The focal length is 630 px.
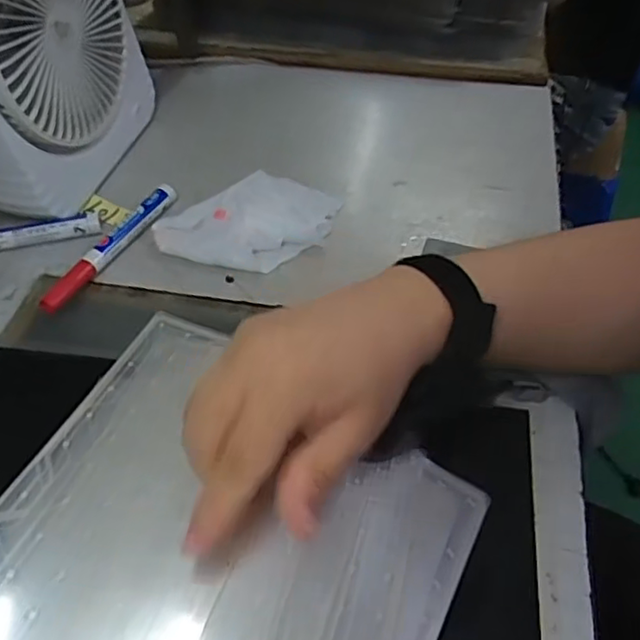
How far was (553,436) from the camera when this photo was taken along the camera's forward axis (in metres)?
0.372

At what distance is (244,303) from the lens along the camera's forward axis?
451mm

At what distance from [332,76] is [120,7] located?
0.227m

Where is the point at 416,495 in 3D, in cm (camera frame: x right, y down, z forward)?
(5.2, 9.4, 34.3)

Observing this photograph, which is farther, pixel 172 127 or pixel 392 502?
pixel 172 127

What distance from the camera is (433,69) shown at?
0.686 m

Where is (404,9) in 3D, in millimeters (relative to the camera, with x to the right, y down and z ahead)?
(94, -342, 673)

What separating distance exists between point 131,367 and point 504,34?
555mm

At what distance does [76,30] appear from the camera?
479 millimetres

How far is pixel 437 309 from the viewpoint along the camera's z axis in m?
0.310

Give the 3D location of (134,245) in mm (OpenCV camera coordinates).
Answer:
(-146, -59, 492)

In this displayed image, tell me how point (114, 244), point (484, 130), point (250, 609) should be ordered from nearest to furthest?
point (250, 609), point (114, 244), point (484, 130)

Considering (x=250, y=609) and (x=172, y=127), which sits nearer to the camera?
(x=250, y=609)

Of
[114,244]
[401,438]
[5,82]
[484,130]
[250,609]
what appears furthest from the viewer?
[484,130]

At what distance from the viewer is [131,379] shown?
352 millimetres

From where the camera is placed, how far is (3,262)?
0.481m

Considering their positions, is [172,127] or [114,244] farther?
[172,127]

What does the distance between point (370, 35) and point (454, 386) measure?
19.67 inches

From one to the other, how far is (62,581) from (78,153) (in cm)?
34.6

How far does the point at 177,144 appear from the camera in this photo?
0.602 m

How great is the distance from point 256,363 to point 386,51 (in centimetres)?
55.8

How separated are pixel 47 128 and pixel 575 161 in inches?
40.73

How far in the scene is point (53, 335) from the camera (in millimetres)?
431
